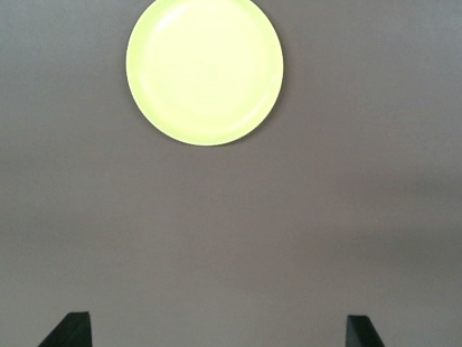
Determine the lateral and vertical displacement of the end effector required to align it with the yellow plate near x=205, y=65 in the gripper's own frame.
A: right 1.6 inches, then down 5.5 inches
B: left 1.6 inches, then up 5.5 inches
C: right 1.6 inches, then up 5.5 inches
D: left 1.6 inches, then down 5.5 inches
B
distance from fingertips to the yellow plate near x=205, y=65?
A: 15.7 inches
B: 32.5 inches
A
